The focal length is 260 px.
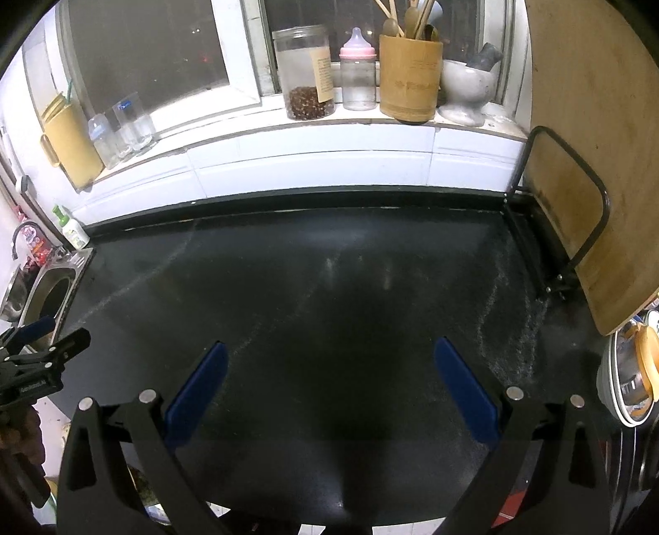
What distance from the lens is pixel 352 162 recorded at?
1.374 feet

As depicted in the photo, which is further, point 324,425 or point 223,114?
point 223,114

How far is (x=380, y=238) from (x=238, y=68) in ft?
1.346

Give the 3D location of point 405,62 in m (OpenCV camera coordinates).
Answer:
(0.104, -0.286, 0.261)

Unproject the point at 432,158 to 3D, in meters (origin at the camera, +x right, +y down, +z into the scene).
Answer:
(0.180, -0.191, 0.394)

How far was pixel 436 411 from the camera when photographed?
25.8 cm

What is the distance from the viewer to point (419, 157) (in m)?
0.397

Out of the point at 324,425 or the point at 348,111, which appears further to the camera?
the point at 348,111

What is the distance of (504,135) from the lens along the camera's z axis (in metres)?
0.330

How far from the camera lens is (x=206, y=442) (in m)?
0.250

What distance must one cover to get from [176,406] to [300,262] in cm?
35.2

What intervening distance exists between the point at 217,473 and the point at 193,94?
648 millimetres

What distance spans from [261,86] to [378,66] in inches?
8.63

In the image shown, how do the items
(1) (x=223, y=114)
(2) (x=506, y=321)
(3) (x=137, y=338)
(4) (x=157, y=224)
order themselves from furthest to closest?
(4) (x=157, y=224)
(1) (x=223, y=114)
(3) (x=137, y=338)
(2) (x=506, y=321)

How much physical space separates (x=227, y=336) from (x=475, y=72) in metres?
0.543

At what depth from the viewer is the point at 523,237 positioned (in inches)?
14.69

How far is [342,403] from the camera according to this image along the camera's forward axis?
0.279m

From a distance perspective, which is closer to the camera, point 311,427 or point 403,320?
point 311,427

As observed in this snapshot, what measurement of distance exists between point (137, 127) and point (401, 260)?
2.107 ft

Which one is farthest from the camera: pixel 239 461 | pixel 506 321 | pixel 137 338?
pixel 137 338

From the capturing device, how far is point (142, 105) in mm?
365

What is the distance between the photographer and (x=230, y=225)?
1.591 feet

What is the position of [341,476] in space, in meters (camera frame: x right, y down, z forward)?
(0.013, 0.242, 0.223)
